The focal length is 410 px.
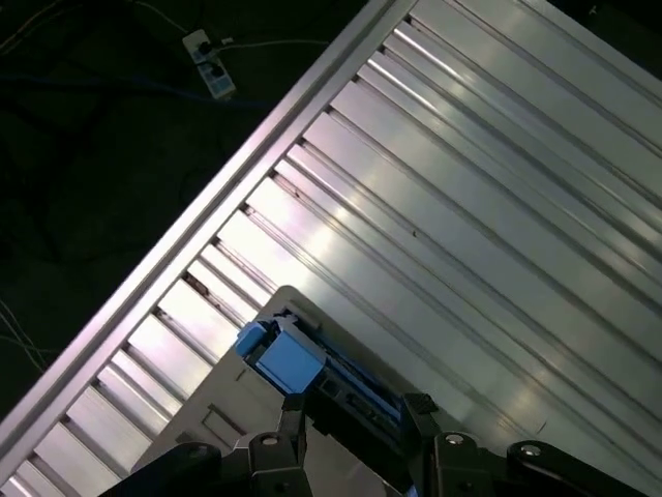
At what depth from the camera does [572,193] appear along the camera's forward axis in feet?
1.208

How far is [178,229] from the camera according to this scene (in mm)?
368

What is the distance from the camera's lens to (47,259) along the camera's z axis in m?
1.199

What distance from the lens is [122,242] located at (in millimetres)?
1199

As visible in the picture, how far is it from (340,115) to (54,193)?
46.41 inches

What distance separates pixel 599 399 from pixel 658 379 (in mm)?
53

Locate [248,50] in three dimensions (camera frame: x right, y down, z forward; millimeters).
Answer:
(-249, -632, 1273)

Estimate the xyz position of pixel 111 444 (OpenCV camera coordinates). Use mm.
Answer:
(-185, 163, 346)

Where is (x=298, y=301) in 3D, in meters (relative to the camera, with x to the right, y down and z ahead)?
(-0.026, 0.042, 0.353)

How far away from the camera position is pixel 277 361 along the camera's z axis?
7.75 inches

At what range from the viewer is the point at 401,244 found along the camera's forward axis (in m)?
0.365

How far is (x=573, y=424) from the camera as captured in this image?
34.3 centimetres

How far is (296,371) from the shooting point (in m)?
0.197

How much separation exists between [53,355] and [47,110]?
2.414 ft

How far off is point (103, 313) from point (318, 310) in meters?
0.189

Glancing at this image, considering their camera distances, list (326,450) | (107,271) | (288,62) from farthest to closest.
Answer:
1. (288,62)
2. (107,271)
3. (326,450)

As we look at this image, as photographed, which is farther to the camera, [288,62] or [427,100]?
[288,62]

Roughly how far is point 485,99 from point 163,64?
115.0cm

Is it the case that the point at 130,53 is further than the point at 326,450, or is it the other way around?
the point at 130,53

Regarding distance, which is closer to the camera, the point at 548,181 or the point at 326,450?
the point at 326,450

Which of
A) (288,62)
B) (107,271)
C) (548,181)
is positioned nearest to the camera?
(548,181)

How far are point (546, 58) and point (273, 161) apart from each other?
0.898ft

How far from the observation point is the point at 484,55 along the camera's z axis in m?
0.384
